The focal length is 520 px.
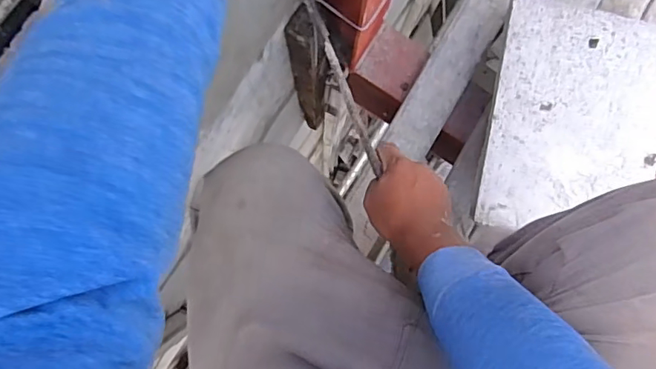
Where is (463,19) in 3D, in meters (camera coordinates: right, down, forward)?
(0.228, -0.275, 0.858)

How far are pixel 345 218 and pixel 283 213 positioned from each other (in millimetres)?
123

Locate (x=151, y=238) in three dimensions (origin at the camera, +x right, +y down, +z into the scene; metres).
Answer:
(-0.087, 0.027, 0.277)

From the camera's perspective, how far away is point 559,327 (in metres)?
0.35

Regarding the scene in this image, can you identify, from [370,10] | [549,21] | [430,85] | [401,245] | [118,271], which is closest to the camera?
[118,271]

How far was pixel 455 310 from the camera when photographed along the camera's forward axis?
1.359ft

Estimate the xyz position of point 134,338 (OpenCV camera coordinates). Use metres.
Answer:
(-0.091, 0.074, 0.262)

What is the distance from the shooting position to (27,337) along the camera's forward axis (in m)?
0.23

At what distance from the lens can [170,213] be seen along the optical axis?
0.29m

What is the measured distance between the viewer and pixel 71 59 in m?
0.26

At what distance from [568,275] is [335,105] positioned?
131.1cm

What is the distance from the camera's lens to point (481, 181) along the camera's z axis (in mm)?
737

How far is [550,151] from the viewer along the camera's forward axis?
742 mm

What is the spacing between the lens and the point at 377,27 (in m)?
0.87

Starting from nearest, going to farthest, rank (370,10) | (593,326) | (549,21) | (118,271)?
(118,271) → (593,326) → (370,10) → (549,21)

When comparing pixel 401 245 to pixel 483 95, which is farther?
pixel 483 95

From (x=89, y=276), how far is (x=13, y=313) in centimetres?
2.9

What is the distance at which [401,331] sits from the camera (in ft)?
1.58

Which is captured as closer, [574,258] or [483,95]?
[574,258]

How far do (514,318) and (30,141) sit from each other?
0.31 metres

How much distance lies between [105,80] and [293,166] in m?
0.34

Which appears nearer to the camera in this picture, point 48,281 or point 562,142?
point 48,281
